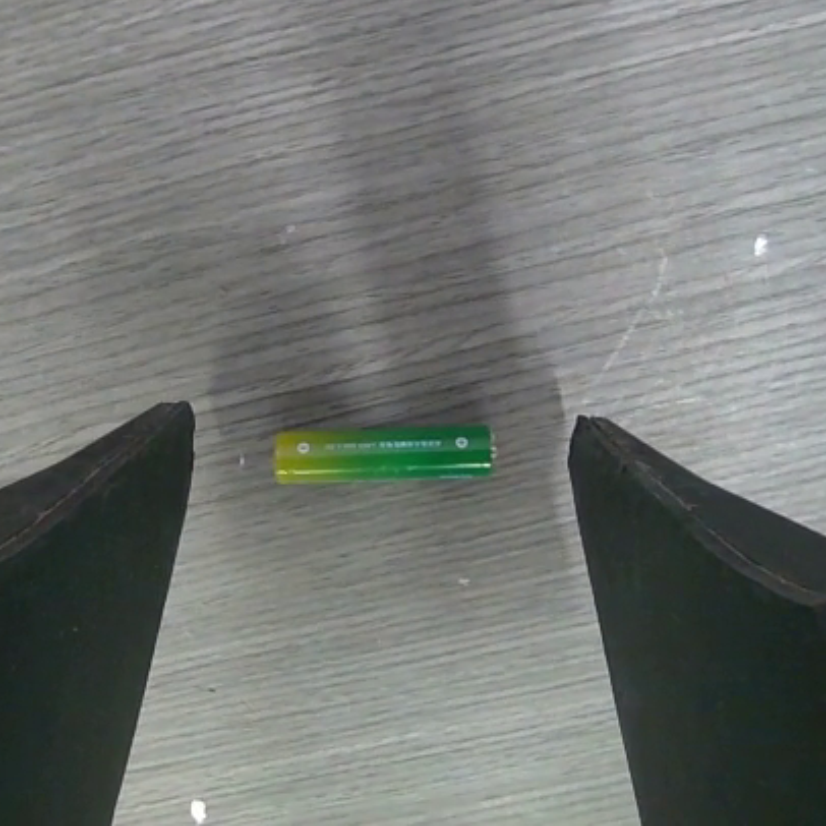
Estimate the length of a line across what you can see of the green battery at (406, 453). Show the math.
Real size ≈ 4.2 cm
Endpoints: (275, 458), (492, 451)
Size in the image = √((492 − 275)² + (458 − 451)²) = 217 px
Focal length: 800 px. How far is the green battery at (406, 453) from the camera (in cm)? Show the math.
Depth = focal length × real size / size in the image = 800 × 4.2 / 217 = 15.5 cm
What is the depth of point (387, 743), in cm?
17.5
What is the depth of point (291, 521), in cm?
16.7
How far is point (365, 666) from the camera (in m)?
0.172
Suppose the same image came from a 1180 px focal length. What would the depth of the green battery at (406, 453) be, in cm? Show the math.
Depth = focal length × real size / size in the image = 1180 × 4.2 / 217 = 22.8 cm
